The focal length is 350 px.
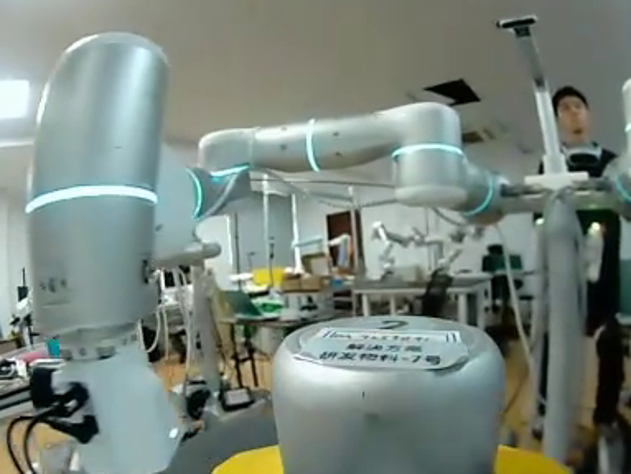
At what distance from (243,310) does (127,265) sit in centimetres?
222.4

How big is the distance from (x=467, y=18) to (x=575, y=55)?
958mm

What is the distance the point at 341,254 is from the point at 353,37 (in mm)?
3454

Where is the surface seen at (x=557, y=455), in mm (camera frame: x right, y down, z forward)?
(706, 647, 706)

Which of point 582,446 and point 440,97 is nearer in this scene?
point 582,446

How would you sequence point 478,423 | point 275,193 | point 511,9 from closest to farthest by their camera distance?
point 478,423 < point 511,9 < point 275,193

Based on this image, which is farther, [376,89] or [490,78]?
[376,89]

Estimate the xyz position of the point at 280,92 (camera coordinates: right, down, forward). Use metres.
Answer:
(-0.378, -1.353, 3.090)

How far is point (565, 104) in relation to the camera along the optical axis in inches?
45.50

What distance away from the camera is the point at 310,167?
24.84 inches

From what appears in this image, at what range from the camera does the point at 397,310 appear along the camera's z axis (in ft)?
12.402

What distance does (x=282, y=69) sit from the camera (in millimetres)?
2695

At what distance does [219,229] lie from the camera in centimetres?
485.6

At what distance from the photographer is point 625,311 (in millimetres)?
875

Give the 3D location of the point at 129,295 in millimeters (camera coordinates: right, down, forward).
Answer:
(-113, 29, 186)

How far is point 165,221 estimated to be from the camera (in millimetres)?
290

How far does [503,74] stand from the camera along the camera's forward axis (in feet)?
8.389

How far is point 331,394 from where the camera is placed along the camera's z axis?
5.6 centimetres

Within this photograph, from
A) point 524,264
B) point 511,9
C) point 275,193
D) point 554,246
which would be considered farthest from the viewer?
point 275,193

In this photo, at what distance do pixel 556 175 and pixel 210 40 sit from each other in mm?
2334

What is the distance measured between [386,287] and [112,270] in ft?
10.586

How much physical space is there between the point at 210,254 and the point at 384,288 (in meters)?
1.827

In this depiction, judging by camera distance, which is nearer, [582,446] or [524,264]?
[582,446]
